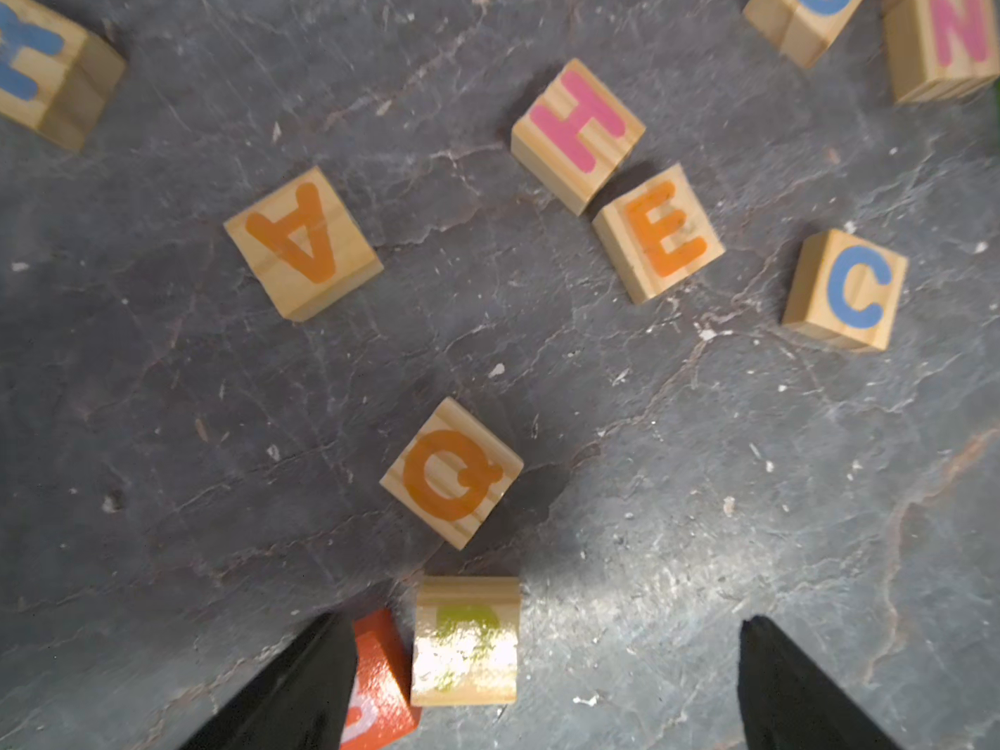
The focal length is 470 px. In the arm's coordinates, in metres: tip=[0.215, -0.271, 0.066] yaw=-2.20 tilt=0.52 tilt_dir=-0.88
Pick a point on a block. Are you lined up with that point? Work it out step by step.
Block: pixel (12, 53)
Spot straight below the gripper: (515, 553)
Error right in the image ≈ -0.133 m
Error up in the image ≈ 0.131 m
Image right, in the arm's axes = (cos(yaw), sin(yaw)) = (cos(-2.20), sin(-2.20)) = (-0.589, -0.808)
Image up, in the arm's axes = (-sin(yaw), cos(yaw)) = (0.808, -0.589)
Move = error right * image right + error up * image up = -0.133 * (-0.589, -0.808) + 0.131 * (0.808, -0.589) = (0.184, 0.030) m
New position = tip + move = (0.215, -0.271) + (0.184, 0.030) = (0.399, -0.241) m
Distance to move = sqrt(0.184^2 + 0.030^2) = 0.186 m
Lined up (within 0.02 m)? 0.186 >= 0.02, so no
